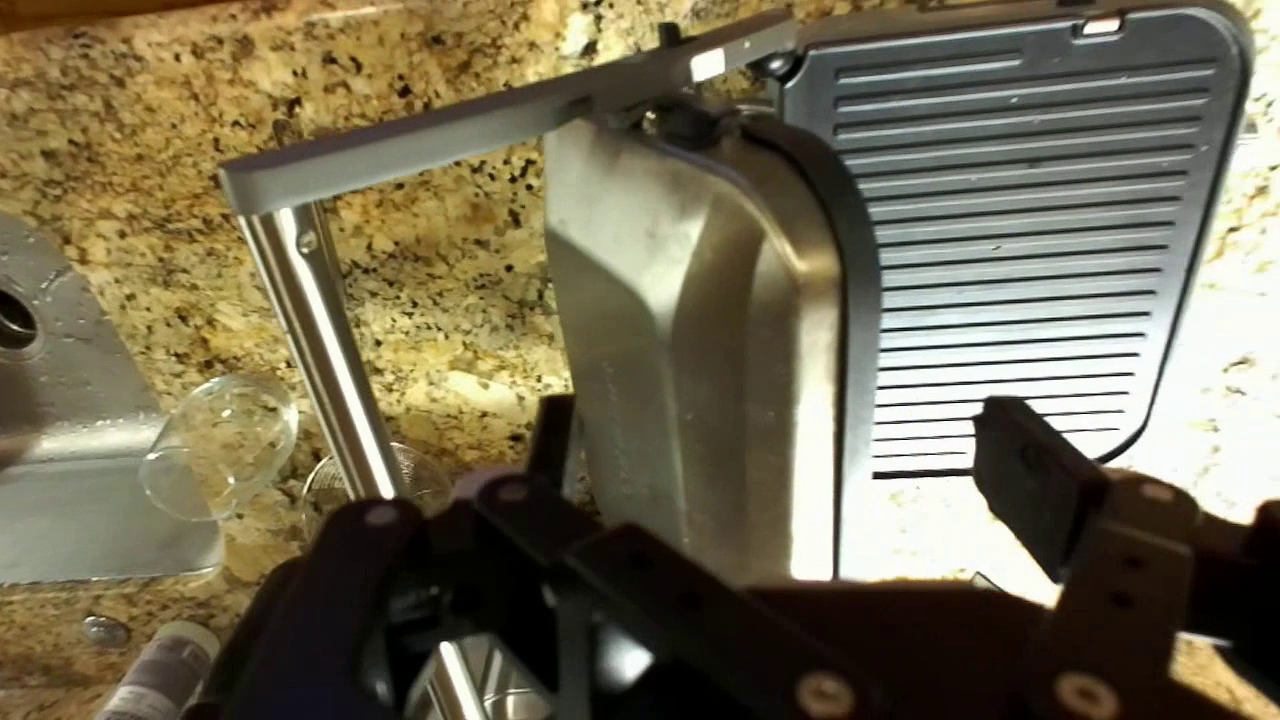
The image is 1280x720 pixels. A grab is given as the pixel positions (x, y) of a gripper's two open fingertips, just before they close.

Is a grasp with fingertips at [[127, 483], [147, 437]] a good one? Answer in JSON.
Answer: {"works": false, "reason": "slips"}

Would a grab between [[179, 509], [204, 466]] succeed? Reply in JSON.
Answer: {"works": true}

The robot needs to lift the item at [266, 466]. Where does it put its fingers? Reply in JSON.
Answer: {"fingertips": [[145, 442], [239, 516]]}

